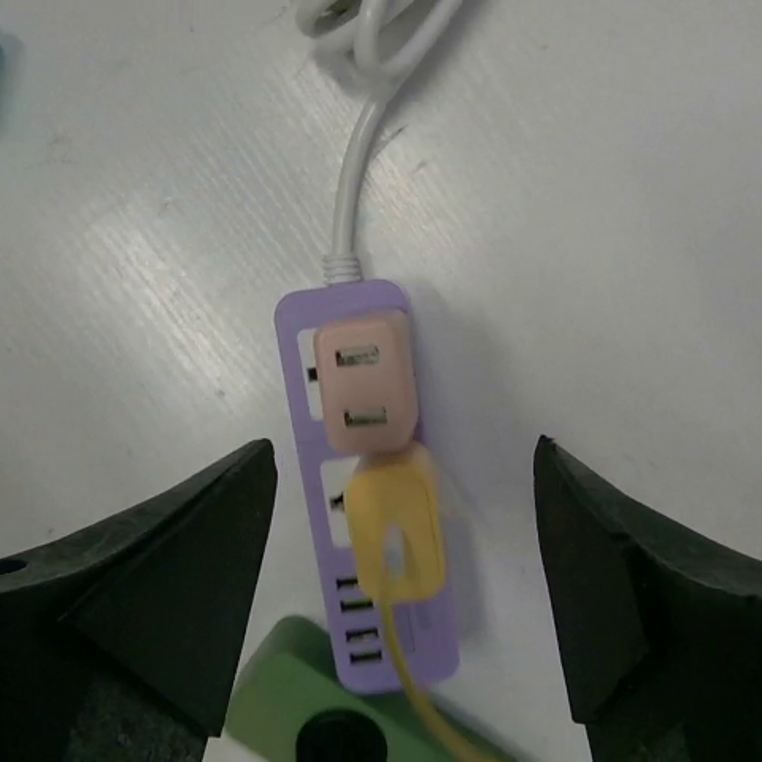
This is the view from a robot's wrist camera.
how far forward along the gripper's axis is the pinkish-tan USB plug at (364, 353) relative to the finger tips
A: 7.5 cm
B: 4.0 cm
B: 4.0 cm
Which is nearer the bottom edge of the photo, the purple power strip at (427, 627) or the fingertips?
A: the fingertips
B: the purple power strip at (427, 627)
B: the purple power strip at (427, 627)
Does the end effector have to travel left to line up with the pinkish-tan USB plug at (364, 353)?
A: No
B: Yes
B: Yes
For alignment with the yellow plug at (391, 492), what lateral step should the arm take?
0.4 cm left
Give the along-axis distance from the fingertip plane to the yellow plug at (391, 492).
1.3 cm
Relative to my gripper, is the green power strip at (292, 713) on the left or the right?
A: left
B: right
A: left
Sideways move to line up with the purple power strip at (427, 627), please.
0.7 cm right
